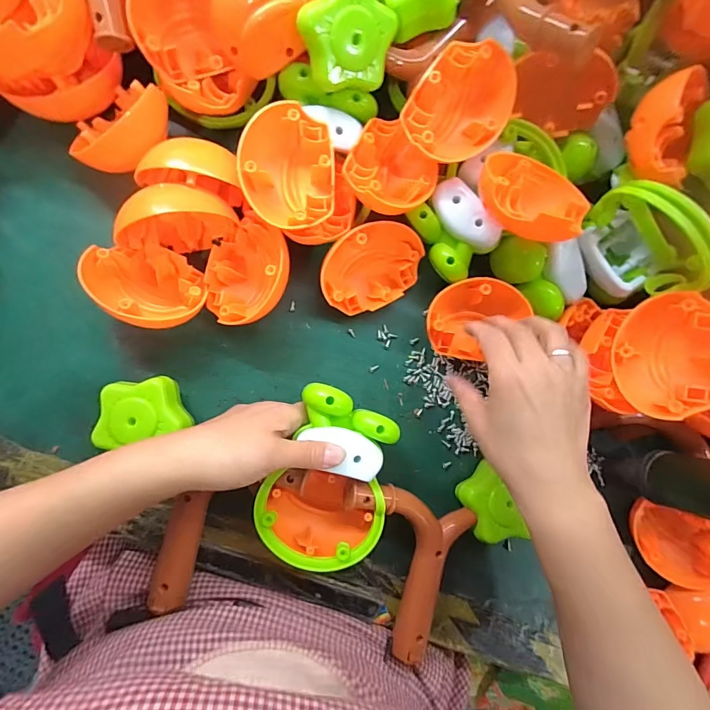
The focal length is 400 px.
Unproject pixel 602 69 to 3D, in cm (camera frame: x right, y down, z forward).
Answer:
(18.4, -21.1, 29.5)

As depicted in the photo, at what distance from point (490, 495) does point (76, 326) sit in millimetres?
376

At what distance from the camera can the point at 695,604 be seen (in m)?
0.37

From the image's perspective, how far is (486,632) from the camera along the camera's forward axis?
0.36 m

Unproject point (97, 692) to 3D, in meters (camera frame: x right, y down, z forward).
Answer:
(-0.118, 0.154, 0.182)

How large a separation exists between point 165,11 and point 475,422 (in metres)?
0.38

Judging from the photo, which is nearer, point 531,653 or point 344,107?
point 344,107

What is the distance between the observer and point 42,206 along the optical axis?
33.6 centimetres

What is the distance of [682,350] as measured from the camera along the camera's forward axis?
307 mm

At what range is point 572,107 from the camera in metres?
0.32

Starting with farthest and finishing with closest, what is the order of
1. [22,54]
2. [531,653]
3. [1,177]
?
[531,653] → [1,177] → [22,54]

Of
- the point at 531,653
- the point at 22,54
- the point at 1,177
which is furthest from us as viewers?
the point at 531,653

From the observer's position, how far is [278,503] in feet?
1.08

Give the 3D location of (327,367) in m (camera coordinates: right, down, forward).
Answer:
(-0.024, 0.011, 0.360)

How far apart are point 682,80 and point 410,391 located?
0.917 feet

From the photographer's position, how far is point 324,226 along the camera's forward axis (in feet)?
1.04

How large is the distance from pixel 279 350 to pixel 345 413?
3.54 inches

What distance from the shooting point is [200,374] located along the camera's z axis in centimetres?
34.9

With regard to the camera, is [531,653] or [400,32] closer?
[400,32]

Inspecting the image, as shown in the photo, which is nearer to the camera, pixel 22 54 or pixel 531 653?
pixel 22 54

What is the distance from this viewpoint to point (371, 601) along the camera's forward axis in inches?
13.65

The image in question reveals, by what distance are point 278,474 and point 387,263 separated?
0.669ft

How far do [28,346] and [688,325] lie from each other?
0.53 meters
